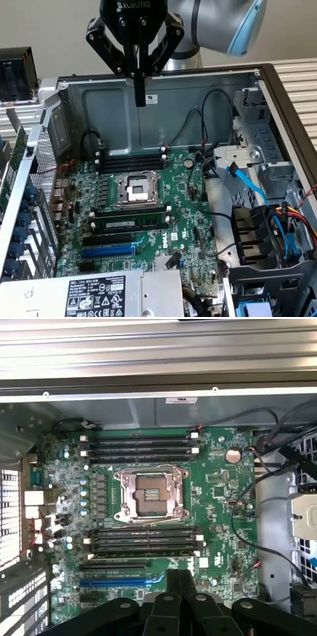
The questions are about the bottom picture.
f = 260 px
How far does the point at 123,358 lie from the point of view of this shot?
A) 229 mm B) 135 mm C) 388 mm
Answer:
C
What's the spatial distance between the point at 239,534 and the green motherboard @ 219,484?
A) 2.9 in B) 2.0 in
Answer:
A
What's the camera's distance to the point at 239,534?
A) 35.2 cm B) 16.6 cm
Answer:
A
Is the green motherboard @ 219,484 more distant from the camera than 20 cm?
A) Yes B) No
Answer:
A
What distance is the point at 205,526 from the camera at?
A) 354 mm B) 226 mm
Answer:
A
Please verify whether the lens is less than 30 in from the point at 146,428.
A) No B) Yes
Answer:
B
